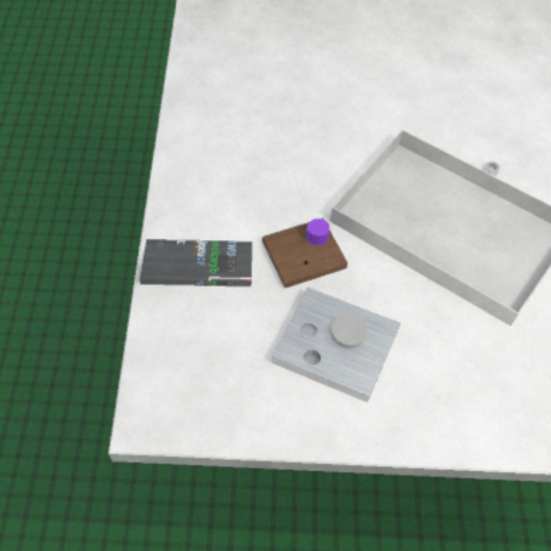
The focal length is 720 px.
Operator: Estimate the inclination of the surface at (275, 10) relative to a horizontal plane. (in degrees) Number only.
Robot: 0
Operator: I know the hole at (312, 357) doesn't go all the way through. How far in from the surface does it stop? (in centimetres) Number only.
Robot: 1.3
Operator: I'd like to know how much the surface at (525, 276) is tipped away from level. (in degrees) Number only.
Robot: 0
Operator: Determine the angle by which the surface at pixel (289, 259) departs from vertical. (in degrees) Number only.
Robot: 90
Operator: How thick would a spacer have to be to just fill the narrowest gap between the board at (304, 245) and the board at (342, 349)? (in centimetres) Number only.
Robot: 1.7
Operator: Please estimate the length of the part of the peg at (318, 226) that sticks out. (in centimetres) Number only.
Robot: 2.1
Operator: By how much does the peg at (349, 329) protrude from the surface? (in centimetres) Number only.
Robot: 0.9
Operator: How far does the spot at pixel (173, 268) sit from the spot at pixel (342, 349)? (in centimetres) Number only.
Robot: 24.4
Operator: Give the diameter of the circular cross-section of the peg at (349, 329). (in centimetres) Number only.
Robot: 4.3
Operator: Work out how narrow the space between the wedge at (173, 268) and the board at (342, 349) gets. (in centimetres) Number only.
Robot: 6.9
